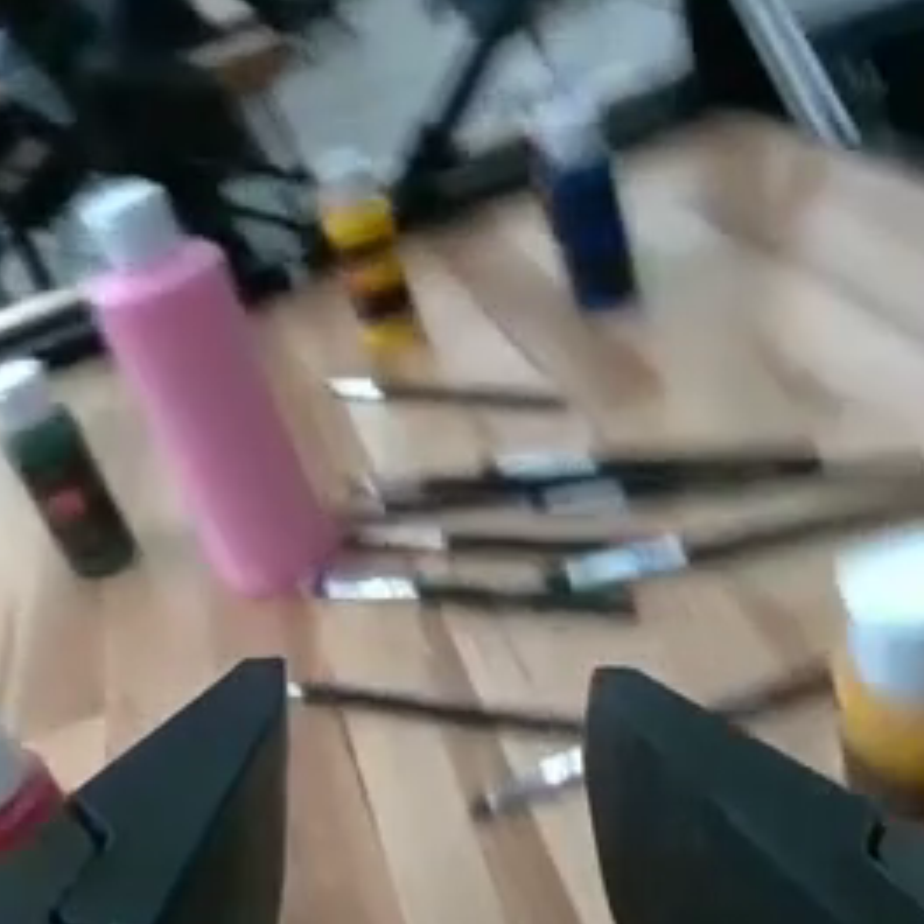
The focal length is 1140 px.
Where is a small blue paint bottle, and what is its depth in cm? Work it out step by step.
Pixel: (575, 166)
Opposite edges: (559, 96), (601, 308)
Apparent span = sqrt((601 - 559)^2 + (308 - 96)^2) = 216 px
Physical span ≈ 10.3 cm
Distance from the camera = focal length * physical span / apparent span = 1140 * 10.3 / 216 = 54.4 cm
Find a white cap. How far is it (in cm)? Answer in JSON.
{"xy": [915, 579], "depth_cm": 21.4}
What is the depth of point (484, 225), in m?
0.717
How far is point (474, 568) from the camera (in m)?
0.430
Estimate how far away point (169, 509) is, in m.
0.544
